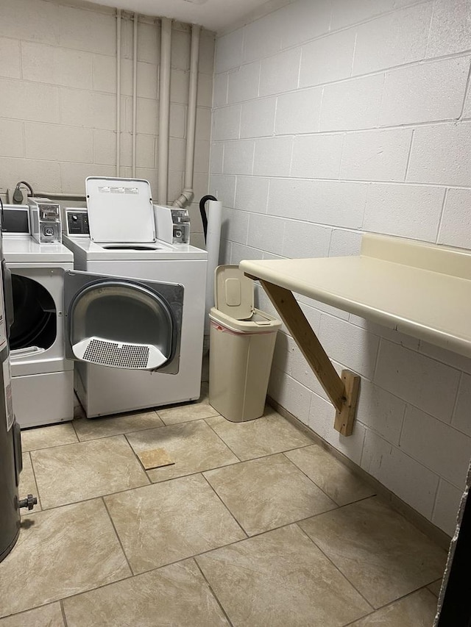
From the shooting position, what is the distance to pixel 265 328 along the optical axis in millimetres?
2666

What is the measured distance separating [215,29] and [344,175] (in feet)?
5.87

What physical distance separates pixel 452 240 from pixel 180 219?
5.42 ft

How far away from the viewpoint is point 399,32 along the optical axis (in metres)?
1.97

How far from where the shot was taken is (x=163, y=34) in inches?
126

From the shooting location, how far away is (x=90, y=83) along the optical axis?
3.16 m

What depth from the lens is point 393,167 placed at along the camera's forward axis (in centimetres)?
205

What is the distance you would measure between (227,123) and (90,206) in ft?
3.76

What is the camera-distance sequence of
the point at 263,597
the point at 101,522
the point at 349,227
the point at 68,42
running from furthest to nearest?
the point at 68,42, the point at 349,227, the point at 101,522, the point at 263,597

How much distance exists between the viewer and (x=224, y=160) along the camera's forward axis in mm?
3438

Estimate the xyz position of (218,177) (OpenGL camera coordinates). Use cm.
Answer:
(-12, 100, -353)

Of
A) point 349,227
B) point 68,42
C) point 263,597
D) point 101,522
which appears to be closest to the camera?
point 263,597

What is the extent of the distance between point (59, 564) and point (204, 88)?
10.2 ft

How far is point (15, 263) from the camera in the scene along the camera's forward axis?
91.2 inches

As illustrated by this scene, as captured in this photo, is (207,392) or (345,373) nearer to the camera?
(345,373)

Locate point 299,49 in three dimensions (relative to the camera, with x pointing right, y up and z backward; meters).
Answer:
(0.35, 1.42, -2.58)

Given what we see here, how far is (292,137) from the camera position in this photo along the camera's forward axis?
268 cm

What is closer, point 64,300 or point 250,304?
point 64,300

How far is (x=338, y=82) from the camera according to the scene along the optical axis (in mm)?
2314

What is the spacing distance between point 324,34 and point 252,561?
242 cm

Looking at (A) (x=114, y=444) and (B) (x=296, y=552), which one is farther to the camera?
(A) (x=114, y=444)

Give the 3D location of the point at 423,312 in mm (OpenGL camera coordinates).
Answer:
(509, 4, -1302)

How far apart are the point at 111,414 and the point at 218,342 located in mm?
740
